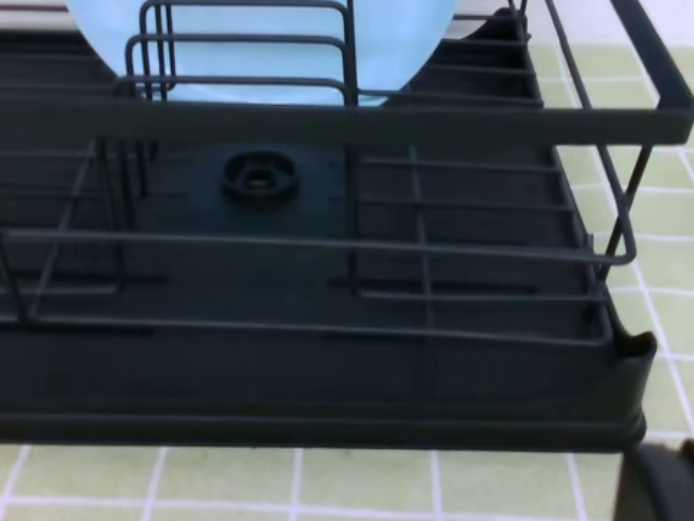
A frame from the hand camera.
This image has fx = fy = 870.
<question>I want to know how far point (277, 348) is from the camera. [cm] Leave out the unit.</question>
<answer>33.1</answer>
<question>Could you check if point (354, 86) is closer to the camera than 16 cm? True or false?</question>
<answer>false</answer>
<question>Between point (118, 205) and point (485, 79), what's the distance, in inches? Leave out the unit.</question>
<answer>9.2</answer>
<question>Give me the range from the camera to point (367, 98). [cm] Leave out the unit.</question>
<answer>42.8</answer>
